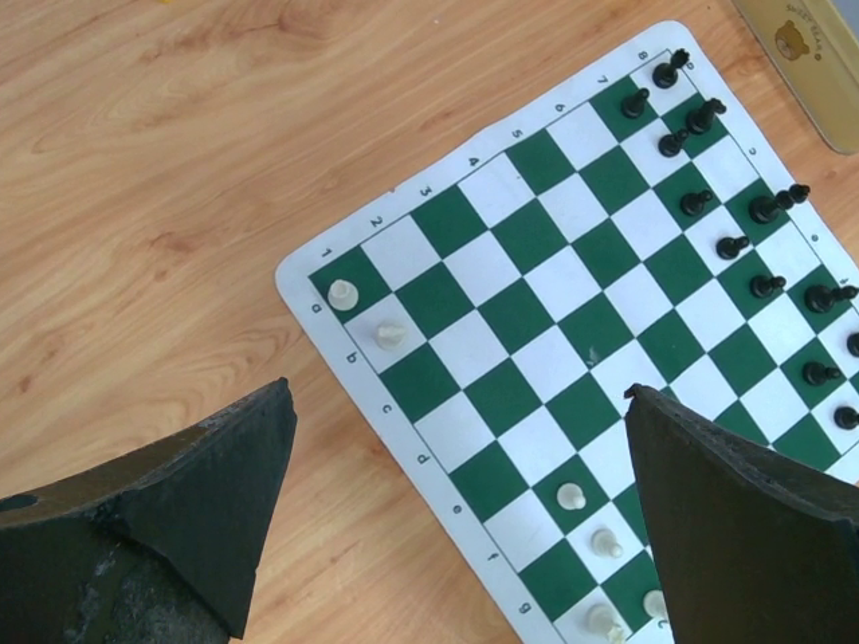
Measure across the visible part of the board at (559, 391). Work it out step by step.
Actual span ≈ 33.3 cm
Edges: (419, 490), (815, 211)
Span in the image = √((815 − 419)² + (490 − 211)²) = 484 px
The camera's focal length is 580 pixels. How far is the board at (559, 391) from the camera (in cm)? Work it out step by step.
Depth = focal length × actual span / span in the image = 580 × 33.3 / 484 = 39.9 cm
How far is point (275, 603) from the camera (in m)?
0.33
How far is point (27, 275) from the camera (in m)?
0.34
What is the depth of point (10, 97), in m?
0.35
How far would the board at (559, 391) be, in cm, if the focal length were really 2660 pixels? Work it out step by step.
Depth = focal length × actual span / span in the image = 2660 × 33.3 / 484 = 183.0 cm
